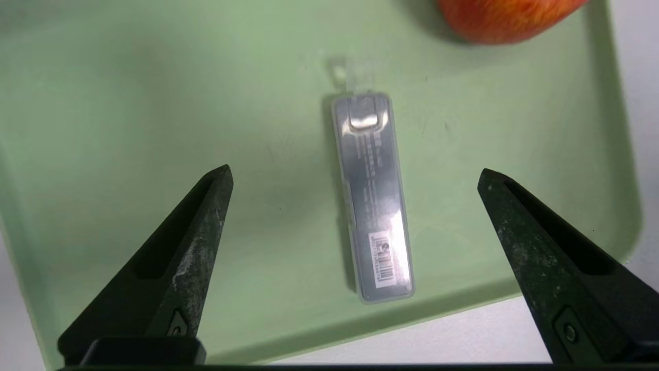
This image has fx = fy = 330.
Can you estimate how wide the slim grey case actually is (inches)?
1.4 inches
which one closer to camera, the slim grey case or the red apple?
It looks like the red apple is nearer.
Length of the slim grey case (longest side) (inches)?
It's 4.9 inches long.
